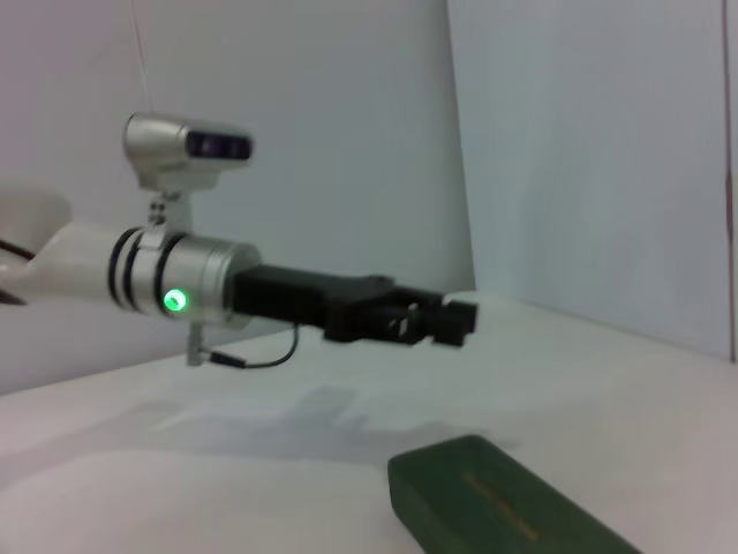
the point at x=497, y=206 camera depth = 86 centimeters
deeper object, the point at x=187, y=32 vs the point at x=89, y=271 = the point at x=187, y=32
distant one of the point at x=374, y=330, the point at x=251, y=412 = the point at x=251, y=412
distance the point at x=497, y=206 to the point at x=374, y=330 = 49 centimeters
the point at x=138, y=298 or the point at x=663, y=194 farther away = the point at x=663, y=194
